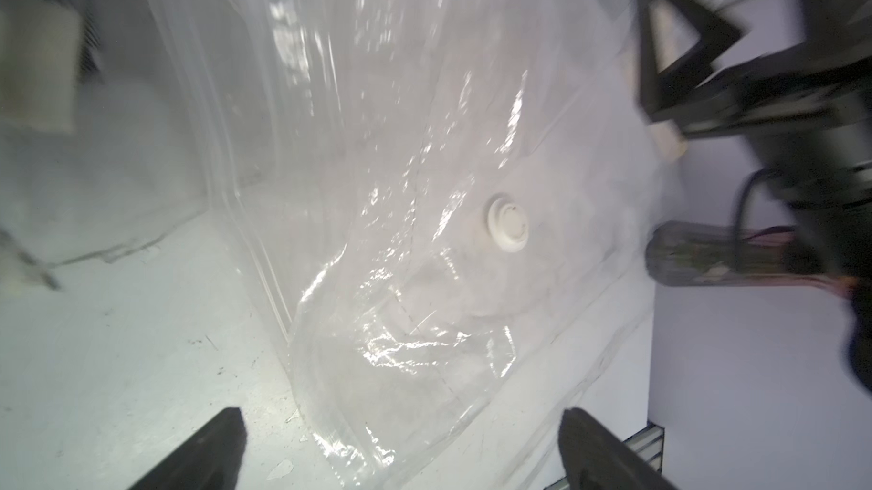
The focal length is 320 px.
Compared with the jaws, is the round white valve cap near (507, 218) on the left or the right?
right
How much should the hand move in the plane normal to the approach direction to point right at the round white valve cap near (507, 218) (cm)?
right by 10.9 / down by 4.7
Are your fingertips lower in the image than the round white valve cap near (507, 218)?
yes
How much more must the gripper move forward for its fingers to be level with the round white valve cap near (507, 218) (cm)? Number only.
26.6
